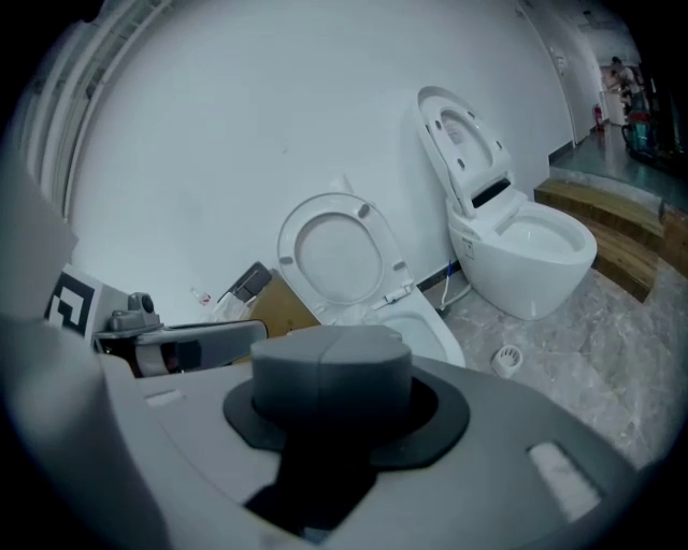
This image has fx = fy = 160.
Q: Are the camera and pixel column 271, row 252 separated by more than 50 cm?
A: Yes
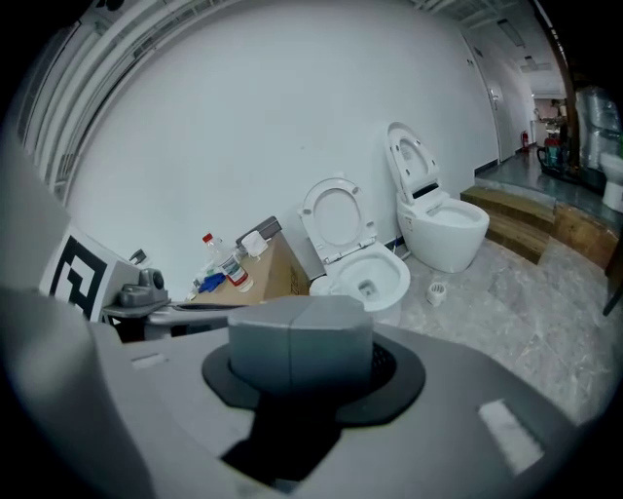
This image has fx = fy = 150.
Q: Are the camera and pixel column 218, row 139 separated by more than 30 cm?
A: Yes
